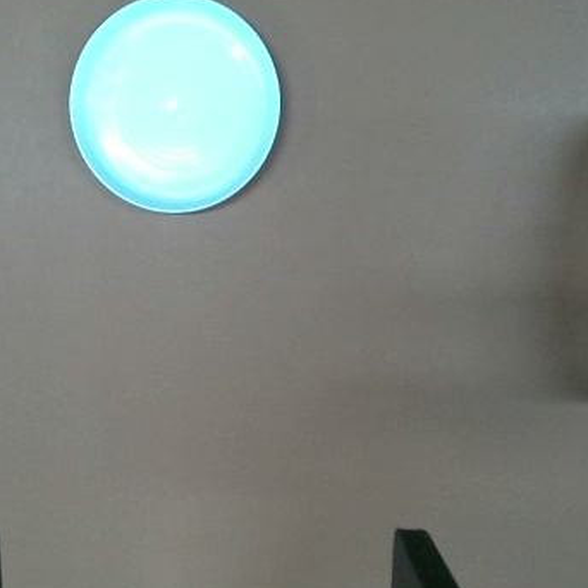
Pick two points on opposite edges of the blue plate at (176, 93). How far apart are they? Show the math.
Real span ≈ 18.3 cm
Edge pixels: (71, 103), (279, 103)
Apparent span = 279 - 71 = 208 px
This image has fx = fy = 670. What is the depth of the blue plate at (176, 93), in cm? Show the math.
Distance from the camera = focal length × real span / apparent span = 670 × 18.3 / 208 = 58.9 cm
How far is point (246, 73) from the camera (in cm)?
57.6
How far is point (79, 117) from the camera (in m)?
0.588
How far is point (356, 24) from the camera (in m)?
0.574
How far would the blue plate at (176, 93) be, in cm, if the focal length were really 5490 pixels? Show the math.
Distance from the camera = focal length × real span / apparent span = 5490 × 18.3 / 208 = 483.0 cm
